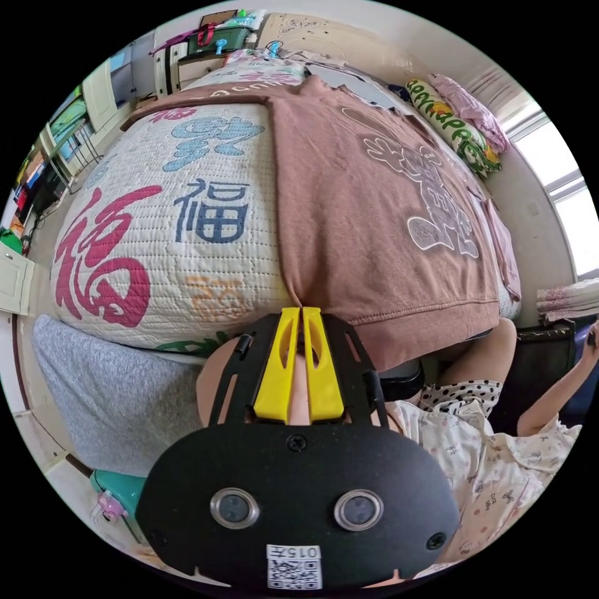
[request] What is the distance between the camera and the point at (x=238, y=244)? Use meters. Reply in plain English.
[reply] In this image, the depth of the point at (x=238, y=244) is roughly 0.186 meters.
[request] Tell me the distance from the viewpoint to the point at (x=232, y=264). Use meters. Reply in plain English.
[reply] Looking through the camera, the point at (x=232, y=264) is about 0.187 meters away.
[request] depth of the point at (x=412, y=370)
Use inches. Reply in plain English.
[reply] Looking through the camera, the point at (x=412, y=370) is about 20.6 inches away.
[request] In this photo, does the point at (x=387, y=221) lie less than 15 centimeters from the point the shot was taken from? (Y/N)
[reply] N
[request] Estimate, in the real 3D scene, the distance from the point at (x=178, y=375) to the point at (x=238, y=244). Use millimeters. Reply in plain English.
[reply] As the crow flies, the point at (x=178, y=375) to the point at (x=238, y=244) is 223 millimeters.
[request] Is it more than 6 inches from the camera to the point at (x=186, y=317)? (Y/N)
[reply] Y
